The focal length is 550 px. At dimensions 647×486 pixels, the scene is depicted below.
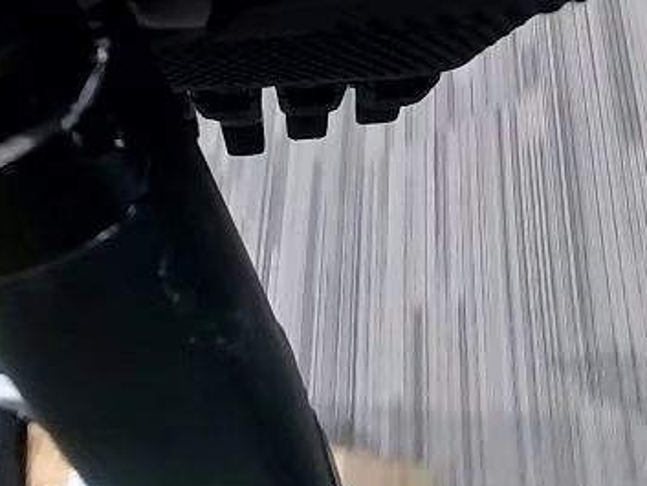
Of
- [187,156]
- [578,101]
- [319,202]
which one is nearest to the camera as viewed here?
[187,156]

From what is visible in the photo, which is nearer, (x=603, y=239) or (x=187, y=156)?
(x=187, y=156)

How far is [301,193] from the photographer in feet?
3.653

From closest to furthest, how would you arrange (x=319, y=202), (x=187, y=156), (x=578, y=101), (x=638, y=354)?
(x=187, y=156) → (x=638, y=354) → (x=578, y=101) → (x=319, y=202)

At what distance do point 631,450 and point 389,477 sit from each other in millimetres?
246

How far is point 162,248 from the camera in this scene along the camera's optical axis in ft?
0.179

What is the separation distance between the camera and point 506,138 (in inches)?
32.95

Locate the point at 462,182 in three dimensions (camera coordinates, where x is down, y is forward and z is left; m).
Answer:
(-0.088, 0.861, -0.200)

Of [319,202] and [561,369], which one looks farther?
[319,202]

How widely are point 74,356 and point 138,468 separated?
18mm

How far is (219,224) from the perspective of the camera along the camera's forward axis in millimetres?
62

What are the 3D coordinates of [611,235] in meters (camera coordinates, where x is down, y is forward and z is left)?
(-0.006, 0.693, -0.326)

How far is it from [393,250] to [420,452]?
1.018ft

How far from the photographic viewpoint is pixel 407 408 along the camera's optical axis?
78.6 cm

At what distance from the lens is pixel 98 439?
60mm

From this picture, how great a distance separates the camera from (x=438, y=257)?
84.2 centimetres

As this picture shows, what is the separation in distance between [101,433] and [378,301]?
83.9cm

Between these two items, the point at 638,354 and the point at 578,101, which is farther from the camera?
the point at 578,101

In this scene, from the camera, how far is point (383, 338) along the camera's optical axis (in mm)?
856

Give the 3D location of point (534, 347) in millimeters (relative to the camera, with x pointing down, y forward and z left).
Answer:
(127, 702, -249)

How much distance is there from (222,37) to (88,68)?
0.78 inches

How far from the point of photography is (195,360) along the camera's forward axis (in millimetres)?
59

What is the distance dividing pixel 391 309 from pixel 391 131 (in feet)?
1.055
